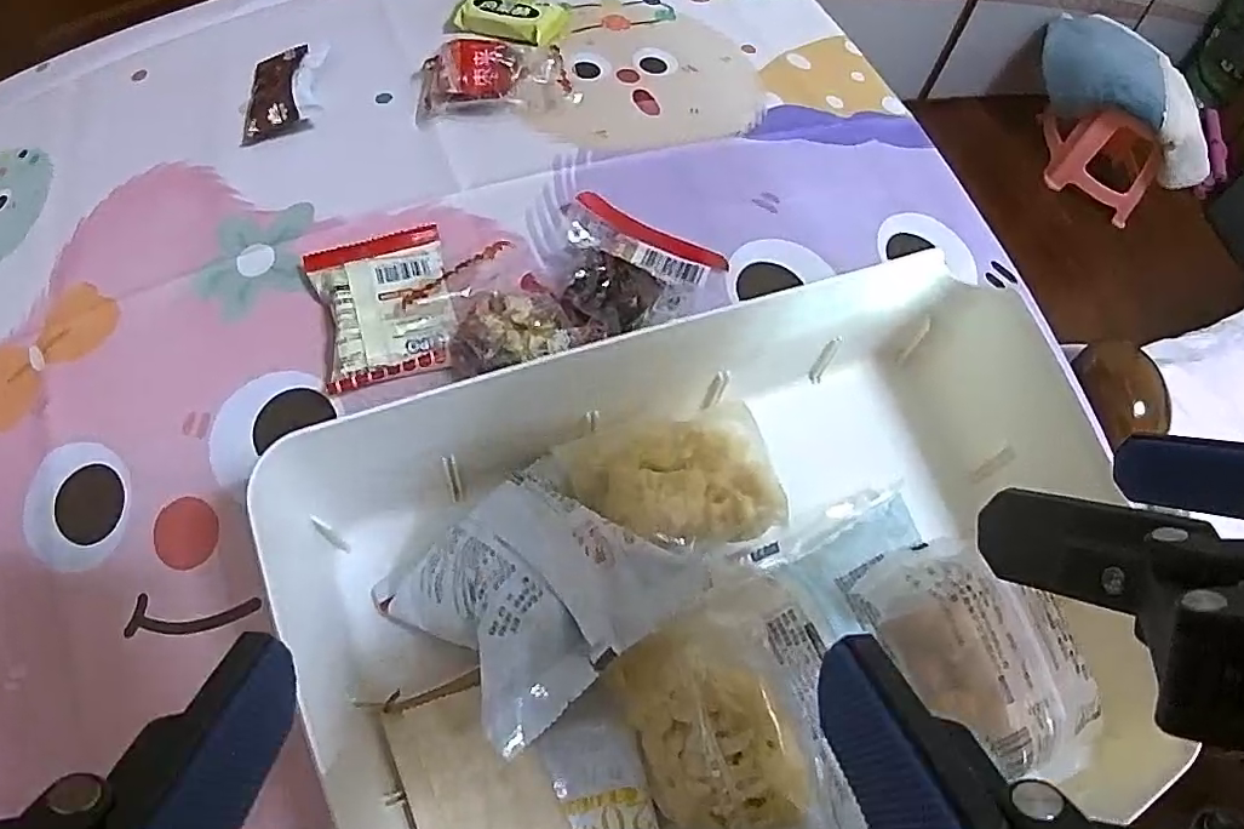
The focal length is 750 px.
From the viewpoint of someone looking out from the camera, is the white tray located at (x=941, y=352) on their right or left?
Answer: right
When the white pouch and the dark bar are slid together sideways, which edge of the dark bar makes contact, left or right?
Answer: right
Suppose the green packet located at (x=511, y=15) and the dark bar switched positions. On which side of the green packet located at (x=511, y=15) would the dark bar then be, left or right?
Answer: right
